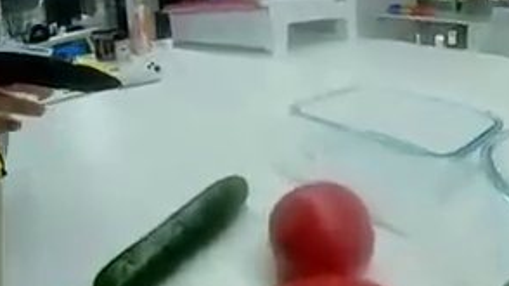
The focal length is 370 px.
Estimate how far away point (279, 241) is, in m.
0.21
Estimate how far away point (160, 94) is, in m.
0.73
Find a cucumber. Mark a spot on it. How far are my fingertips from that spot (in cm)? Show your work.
Where the fingertips would meet: pixel (317, 281), depth ~ 12.8 cm
Cucumber: pixel (151, 260), depth ~ 21.7 cm
Forward = object depth - fingertip depth = 21.7 - 12.8 = 8.9 cm
Right of the fingertips ~ -10.0 cm
Down from the fingertips ~ 2.8 cm
Distance = sqrt(forward**2 + right**2 + down**2) = sqrt(8.9**2 + (-10.0)**2 + 2.8**2) = 13.7 cm
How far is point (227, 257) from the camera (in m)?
0.26
